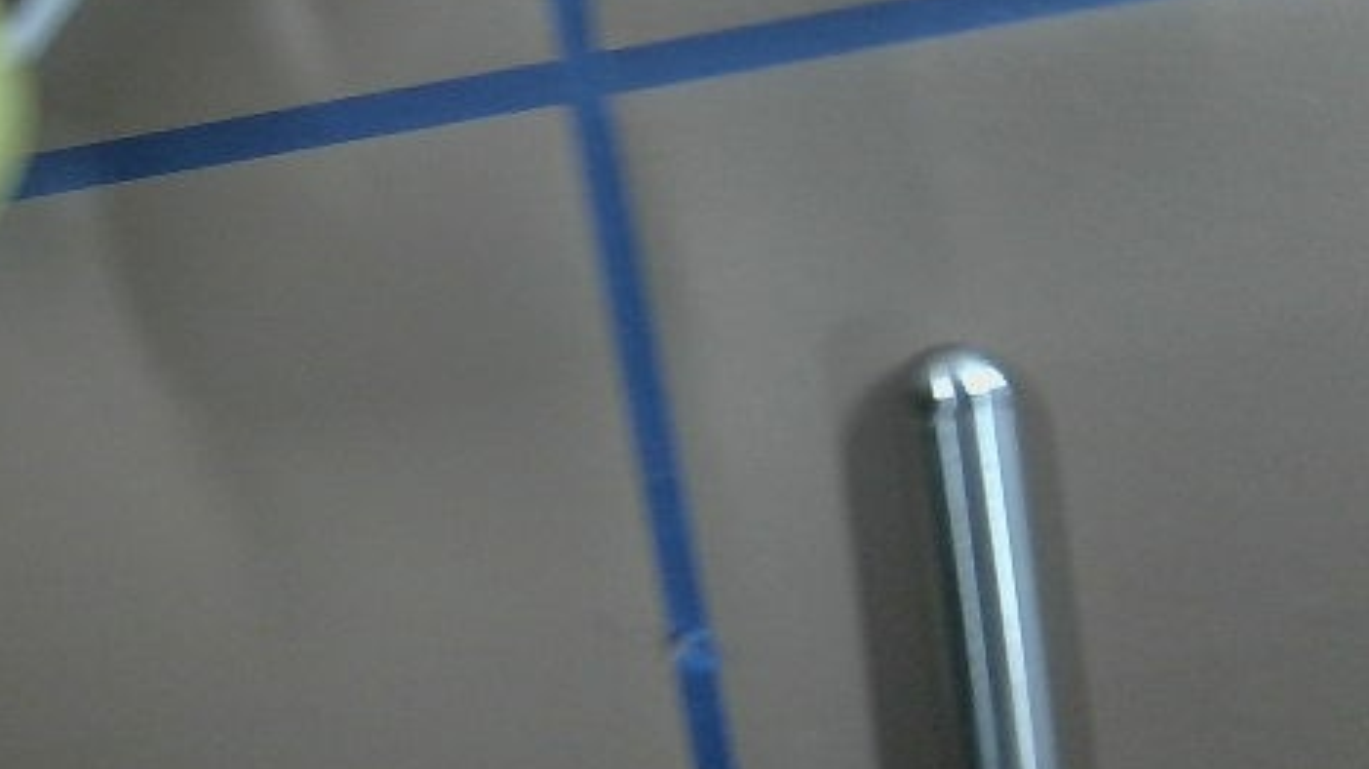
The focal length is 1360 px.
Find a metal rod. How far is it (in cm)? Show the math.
Position in the image: (966, 390)
Opposite edges: (963, 628), (1041, 617)
Span in pixels = √((1041 - 963)² + (628 - 617)²) = 79 px
Physical span ≈ 1.8 cm
Distance from the camera = focal length · physical span / span in pixels = 1360 · 1.8 / 79 = 31.0 cm
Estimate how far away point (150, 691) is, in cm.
32.2
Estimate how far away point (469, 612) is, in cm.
31.7
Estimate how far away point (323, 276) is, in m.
0.31
